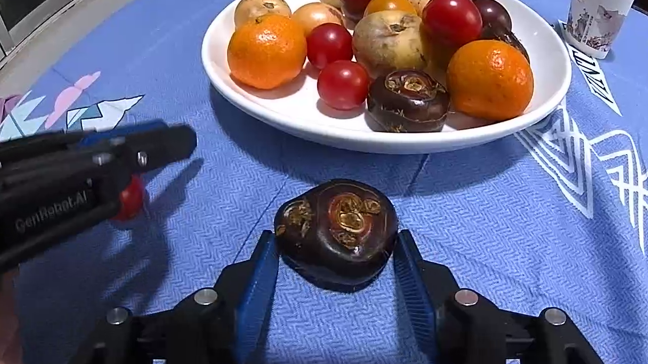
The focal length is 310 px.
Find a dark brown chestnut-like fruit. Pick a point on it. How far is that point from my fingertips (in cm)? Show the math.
Where the fingertips would meet: at (340, 245), depth ≈ 12.9 cm
Dark brown chestnut-like fruit: at (336, 233), depth ≈ 10.9 cm
Forward = object depth − fingertip depth = 10.9 − 12.9 = -2.0 cm
Right of the fingertips ≈ -0.1 cm
Down from the fingertips ≈ -1.0 cm
Distance = √(forward² + right² + down²) = √((-2.0)² + (-0.1)² + (-1.0)²) = 2.2 cm
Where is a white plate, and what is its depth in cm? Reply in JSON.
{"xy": [320, 128], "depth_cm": 12.4}
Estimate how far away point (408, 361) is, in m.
0.097
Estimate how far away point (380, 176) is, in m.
0.152
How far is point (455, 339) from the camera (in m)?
0.064
